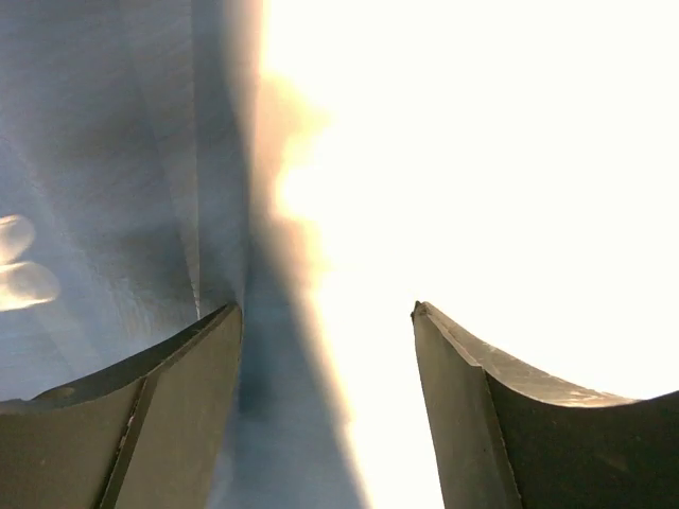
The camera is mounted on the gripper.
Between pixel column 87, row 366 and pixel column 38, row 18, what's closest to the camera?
The closer one is pixel column 38, row 18.

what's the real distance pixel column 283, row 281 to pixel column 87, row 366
The distance is about 0.111 meters.

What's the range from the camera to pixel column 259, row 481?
I'd say 0.208 meters.

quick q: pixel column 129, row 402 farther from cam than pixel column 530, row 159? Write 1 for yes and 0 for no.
0

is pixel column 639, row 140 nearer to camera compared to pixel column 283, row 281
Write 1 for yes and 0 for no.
1

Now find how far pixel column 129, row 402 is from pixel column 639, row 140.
Roughly 0.150 meters in a straight line.

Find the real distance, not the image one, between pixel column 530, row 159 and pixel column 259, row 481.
Just about 0.191 meters.

